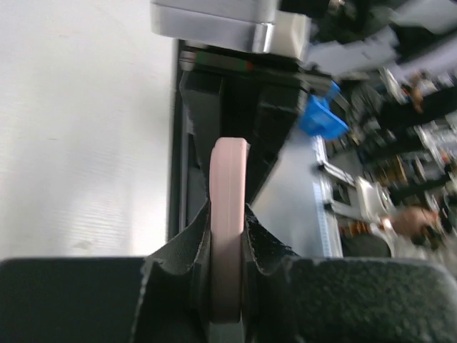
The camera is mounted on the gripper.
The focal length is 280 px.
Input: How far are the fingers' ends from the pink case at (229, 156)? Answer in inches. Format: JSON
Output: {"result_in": 1.9}
